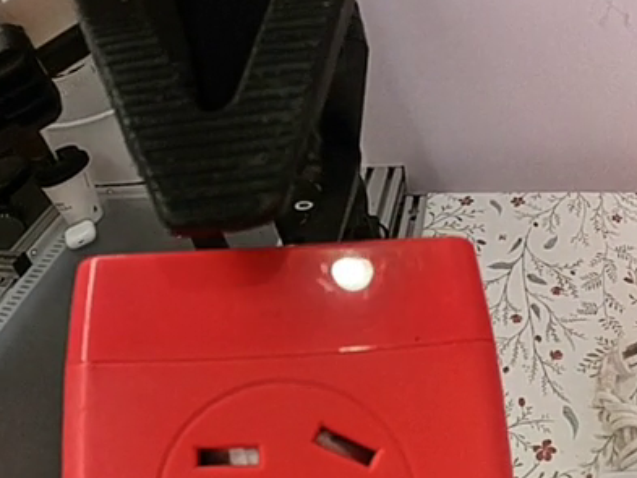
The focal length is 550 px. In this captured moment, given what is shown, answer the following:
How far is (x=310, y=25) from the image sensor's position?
7.0 centimetres

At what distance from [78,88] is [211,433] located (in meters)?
1.04

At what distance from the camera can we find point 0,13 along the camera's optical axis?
0.13 meters

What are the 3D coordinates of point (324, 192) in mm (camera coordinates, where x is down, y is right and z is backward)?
(-15, 2, -178)

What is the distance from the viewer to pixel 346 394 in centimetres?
6.5

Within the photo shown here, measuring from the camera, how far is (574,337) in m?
0.47

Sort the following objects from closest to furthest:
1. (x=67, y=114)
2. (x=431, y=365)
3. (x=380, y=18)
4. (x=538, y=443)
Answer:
1. (x=431, y=365)
2. (x=538, y=443)
3. (x=380, y=18)
4. (x=67, y=114)

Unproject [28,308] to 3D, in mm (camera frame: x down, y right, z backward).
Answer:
(94, -383, -660)

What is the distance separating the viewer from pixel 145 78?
68 mm

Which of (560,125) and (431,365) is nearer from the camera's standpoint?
(431,365)

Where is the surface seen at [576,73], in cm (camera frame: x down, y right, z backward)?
(-19.4, 30.8, -59.1)

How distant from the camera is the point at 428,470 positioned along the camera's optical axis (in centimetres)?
6.2

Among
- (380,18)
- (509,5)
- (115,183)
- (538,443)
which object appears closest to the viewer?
(538,443)

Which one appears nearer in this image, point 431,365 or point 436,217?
point 431,365

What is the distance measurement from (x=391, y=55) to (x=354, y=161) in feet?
1.67

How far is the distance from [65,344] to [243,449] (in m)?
0.61

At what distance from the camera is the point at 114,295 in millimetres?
69

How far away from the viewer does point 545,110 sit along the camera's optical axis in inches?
24.83

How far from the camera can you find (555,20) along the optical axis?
55.8 centimetres

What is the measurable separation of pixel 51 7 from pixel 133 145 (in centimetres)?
10.0

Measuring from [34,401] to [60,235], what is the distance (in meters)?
0.33

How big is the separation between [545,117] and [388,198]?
0.740ft
